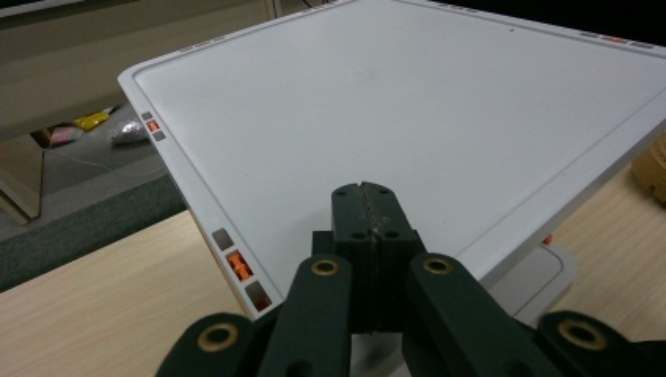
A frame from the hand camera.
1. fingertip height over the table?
about 173 mm
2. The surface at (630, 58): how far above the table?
about 161 mm
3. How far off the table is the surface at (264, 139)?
about 162 mm
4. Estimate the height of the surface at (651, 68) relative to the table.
about 161 mm
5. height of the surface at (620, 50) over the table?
about 160 mm
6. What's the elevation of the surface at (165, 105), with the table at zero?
about 165 mm
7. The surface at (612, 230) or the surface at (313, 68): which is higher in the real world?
the surface at (313, 68)
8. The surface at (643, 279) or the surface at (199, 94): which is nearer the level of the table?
the surface at (643, 279)
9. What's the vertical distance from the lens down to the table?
about 255 mm
